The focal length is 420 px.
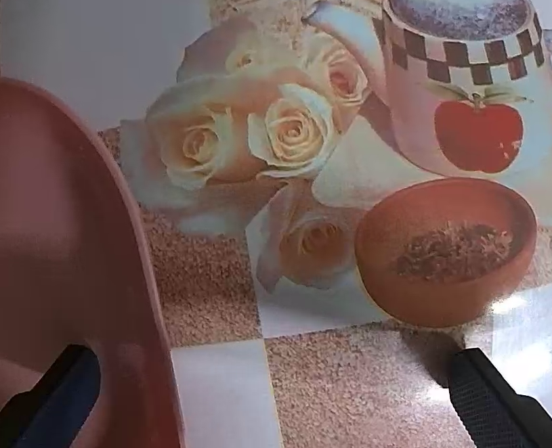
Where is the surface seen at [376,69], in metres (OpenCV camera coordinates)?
(0.028, -0.043, 0.108)

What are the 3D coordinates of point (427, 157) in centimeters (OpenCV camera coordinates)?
(4.2, -1.8, 10.9)

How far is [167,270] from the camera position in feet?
0.383

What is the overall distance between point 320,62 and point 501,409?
99 millimetres

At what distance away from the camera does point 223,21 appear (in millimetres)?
112

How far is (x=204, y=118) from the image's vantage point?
0.371 ft

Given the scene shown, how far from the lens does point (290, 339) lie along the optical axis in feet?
0.383

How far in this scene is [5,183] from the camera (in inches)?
4.43

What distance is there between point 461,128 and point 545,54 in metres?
0.041

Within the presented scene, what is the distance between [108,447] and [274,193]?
101 mm

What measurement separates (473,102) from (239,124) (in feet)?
0.219

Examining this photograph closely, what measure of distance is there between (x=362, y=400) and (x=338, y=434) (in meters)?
0.014

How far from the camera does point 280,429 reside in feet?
0.392

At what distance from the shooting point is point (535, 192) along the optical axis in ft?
0.351

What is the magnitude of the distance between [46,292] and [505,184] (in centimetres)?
14.2

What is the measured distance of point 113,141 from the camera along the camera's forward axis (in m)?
0.116

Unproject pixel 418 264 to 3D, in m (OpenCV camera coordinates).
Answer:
(0.040, 0.011, 0.112)

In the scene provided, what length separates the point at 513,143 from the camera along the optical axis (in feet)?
0.348
